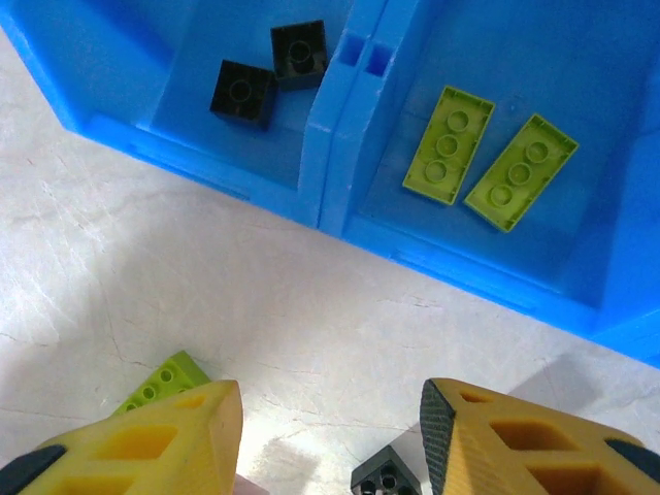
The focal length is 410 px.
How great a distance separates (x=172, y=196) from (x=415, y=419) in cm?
21.5

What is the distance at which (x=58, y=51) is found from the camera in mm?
187

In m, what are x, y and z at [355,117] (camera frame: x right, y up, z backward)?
(0.011, 0.048, -0.147)

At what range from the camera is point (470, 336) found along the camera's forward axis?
251 mm

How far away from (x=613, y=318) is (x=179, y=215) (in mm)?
250

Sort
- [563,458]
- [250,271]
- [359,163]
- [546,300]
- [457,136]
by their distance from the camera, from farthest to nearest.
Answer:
1. [250,271]
2. [457,136]
3. [546,300]
4. [359,163]
5. [563,458]

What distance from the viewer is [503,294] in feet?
0.647

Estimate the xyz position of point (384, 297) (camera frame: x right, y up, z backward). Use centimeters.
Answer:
(3.7, -3.1, -25.7)

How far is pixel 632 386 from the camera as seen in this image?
0.241 m

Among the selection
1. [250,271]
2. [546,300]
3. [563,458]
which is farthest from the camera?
[250,271]

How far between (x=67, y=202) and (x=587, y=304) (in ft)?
1.073

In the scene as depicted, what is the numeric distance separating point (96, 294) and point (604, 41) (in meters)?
0.363

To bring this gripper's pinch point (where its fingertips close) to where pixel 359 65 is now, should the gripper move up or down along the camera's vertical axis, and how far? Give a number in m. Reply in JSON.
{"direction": "up", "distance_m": 0.102}

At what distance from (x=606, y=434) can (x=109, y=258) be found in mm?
288

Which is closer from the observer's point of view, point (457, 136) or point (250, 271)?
point (457, 136)

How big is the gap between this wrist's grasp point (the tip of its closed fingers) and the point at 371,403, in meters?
0.179

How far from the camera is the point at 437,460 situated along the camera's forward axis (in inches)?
3.22

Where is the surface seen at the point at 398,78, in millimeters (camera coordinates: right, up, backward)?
(34, 78, -185)

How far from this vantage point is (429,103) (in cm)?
25.0

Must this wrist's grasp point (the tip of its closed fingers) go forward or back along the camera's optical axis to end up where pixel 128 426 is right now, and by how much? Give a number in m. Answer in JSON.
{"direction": "back", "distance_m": 0.023}

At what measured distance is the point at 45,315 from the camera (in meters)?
0.282

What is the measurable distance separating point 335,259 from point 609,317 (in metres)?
0.147

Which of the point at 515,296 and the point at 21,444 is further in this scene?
the point at 21,444

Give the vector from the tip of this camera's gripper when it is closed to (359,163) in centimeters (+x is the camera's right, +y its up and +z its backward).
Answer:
(1.2, 7.0, -7.1)

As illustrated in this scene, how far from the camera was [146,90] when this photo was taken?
25.4cm

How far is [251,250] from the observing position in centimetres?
26.6

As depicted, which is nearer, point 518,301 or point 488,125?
point 518,301
